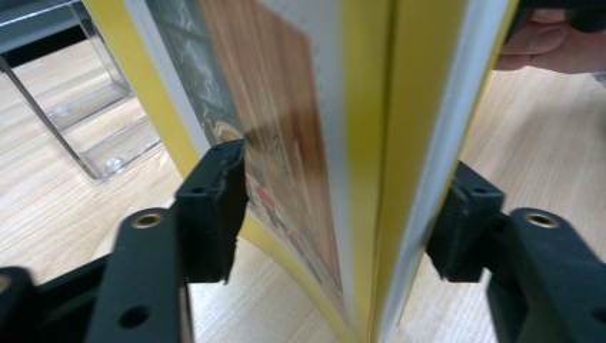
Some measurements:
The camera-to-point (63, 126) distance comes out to 29.4 centimeters.
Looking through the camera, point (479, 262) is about 7.8 centimeters away.
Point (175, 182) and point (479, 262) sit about 21.0 centimeters from each other.
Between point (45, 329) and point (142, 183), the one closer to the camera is point (45, 329).
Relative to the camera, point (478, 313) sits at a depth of 15.3 centimeters.
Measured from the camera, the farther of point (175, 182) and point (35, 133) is point (35, 133).
